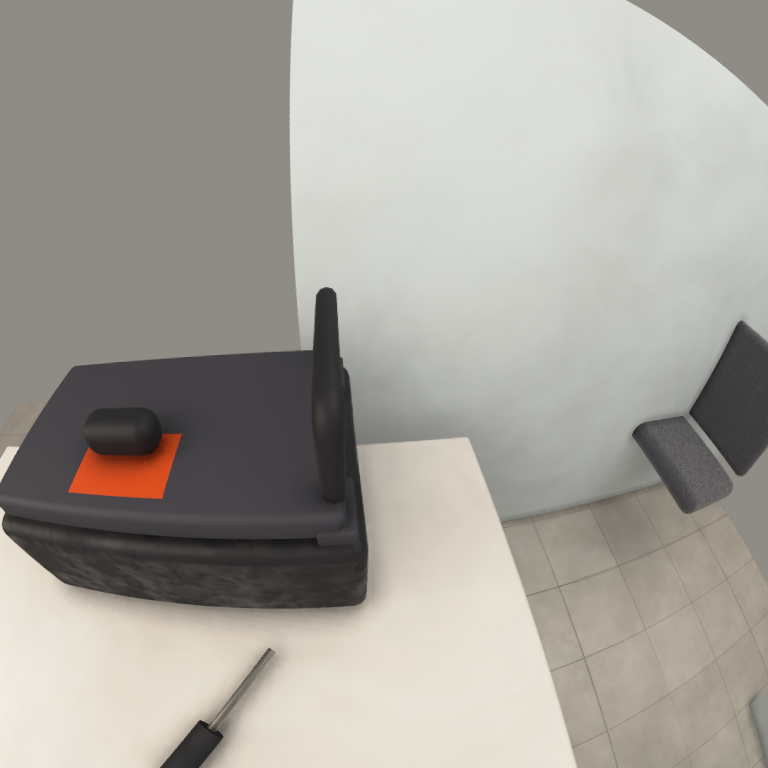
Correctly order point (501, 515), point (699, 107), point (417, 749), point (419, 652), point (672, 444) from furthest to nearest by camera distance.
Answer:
1. point (501, 515)
2. point (672, 444)
3. point (699, 107)
4. point (419, 652)
5. point (417, 749)

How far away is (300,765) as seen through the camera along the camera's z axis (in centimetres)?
25.9

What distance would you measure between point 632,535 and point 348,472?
4.980 feet

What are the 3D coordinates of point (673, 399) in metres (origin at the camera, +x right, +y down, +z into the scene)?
(1.047, 0.056, 1.057)

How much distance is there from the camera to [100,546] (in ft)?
0.969

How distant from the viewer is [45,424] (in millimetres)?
361

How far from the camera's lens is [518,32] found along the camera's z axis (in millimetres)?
392

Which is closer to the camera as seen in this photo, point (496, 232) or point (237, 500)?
point (237, 500)

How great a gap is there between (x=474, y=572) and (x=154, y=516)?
1.407 ft

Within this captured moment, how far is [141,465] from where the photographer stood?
1.106 ft

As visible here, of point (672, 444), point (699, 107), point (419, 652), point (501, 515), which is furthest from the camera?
point (501, 515)

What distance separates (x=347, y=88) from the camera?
1.472 feet

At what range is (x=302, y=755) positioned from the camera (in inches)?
10.64

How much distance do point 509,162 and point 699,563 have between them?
5.867ft

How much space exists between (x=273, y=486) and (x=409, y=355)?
0.509 m

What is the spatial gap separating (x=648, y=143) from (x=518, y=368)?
2.030 ft

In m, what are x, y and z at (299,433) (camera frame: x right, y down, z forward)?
(-0.092, 0.054, 0.394)

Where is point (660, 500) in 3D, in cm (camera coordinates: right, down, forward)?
(135.0, 56.9, 139.8)

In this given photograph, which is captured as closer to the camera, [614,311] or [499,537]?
[499,537]

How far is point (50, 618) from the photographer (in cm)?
32.4

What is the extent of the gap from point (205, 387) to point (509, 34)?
73.5cm

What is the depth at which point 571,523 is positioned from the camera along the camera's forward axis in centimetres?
133.8

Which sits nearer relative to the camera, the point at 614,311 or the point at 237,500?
the point at 237,500
